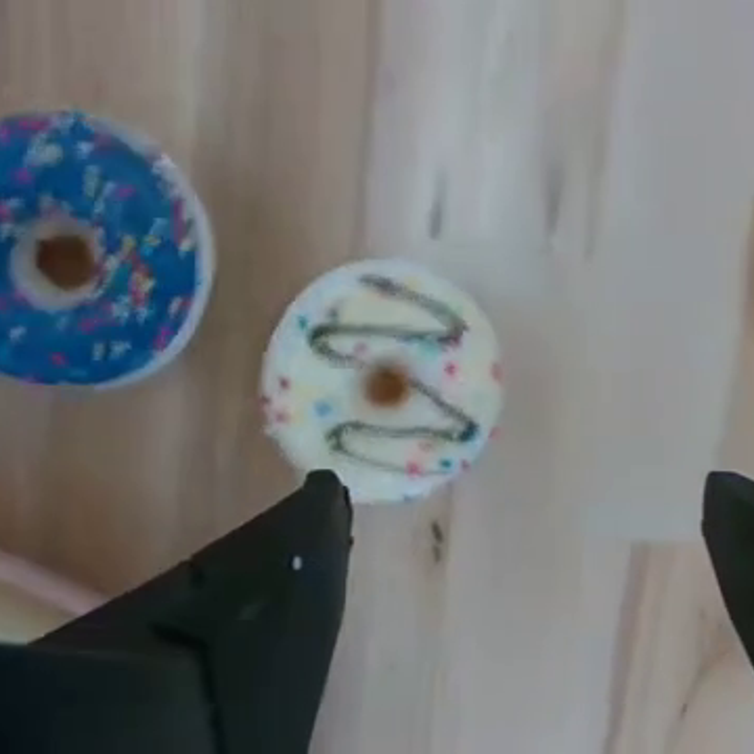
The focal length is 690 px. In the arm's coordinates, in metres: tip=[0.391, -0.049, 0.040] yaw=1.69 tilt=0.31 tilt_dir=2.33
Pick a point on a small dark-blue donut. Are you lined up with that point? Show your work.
Small dark-blue donut: at (55, 252)
Where the gripper would land: (477, 443)
Gap right in the picture ≈ -0.076 m
Gap up in the picture ≈ 0.038 m
Picture right, in the arm's axes = (cos(yaw), sin(yaw)) = (cos(1.69), sin(1.69)) = (-0.119, 0.993)
Picture up, in the arm's axes = (-sin(yaw), cos(yaw)) = (-0.993, -0.119)
Move = gap right · picture right + gap up · picture up = -0.076 · (-0.119, 0.993) + 0.038 · (-0.993, -0.119) = (-0.029, -0.080) m
New position = tip + move = (0.391, -0.049) + (-0.029, -0.080) = (0.362, -0.129) m
Length of the move = √((-0.029)² + (-0.080)²) = 0.085 m
Lined up (within 0.02 m)? 0.085 ≥ 0.02, so no
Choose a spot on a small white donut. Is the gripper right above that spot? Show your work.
Small white donut: at (380, 384)
Where the gripper would land: (477, 443)
Gap right in the picture ≈ -0.020 m
Gap up in the picture ≈ 0.012 m
Picture right, in the arm's axes = (cos(yaw), sin(yaw)) = (cos(1.69), sin(1.69)) = (-0.119, 0.993)
Picture up, in the arm's axes = (-sin(yaw), cos(yaw)) = (-0.993, -0.119)
Move = gap right · picture right + gap up · picture up = -0.020 · (-0.119, 0.993) + 0.012 · (-0.993, -0.119) = (-0.010, -0.021) m
New position = tip + move = (0.391, -0.049) + (-0.010, -0.021) = (0.381, -0.070) m
Length of the move = √((-0.010)² + (-0.021)²) = 0.023 m
Lined up (within 0.02 m)? 0.023 ≥ 0.02, so no
